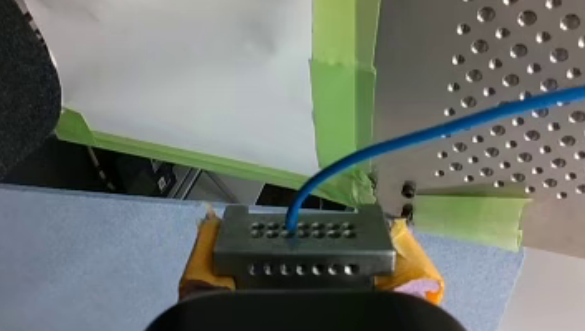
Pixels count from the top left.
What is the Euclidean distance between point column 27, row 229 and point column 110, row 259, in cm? 8.7 cm
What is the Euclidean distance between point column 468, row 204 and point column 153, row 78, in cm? 26.2 cm
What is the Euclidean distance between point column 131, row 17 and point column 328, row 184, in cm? 20.0 cm
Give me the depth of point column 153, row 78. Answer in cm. 40.0 cm
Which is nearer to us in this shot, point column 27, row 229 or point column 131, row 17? Point column 131, row 17
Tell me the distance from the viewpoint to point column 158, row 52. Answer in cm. 37.6 cm
